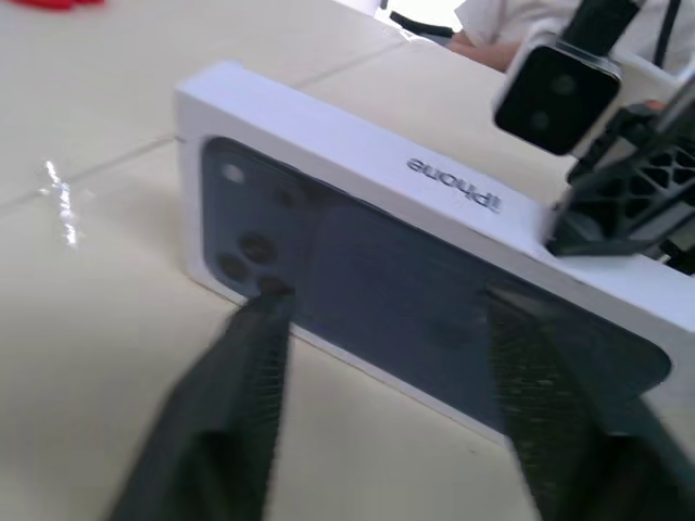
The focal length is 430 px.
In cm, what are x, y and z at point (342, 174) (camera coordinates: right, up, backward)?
(-0.2, 2.6, -12.4)

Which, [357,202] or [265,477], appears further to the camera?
[357,202]

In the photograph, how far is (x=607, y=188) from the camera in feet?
0.395

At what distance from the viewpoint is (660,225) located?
11.8cm

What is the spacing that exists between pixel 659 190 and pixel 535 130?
0.241 feet

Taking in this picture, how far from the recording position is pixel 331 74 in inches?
15.92

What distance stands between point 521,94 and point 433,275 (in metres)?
0.097

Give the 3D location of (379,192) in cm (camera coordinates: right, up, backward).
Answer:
(0.9, 2.0, -12.3)

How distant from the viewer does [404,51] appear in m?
0.522

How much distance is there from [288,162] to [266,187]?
13 millimetres

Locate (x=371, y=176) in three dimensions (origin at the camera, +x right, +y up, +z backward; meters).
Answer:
(0.007, 0.025, -0.122)

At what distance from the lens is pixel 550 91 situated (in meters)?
0.171

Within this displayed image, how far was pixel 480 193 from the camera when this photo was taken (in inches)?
4.98

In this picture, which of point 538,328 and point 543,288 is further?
point 543,288

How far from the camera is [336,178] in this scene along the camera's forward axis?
12.5cm

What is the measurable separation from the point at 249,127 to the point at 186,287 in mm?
87

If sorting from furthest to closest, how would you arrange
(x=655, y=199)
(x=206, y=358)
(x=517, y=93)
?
1. (x=517, y=93)
2. (x=655, y=199)
3. (x=206, y=358)

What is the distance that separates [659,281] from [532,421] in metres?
0.077

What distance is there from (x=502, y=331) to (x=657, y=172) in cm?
7.7

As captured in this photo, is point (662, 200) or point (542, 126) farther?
point (542, 126)

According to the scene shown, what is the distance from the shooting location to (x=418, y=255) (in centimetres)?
12.9

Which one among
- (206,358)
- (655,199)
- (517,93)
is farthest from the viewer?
(517,93)

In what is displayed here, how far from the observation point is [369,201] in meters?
0.125
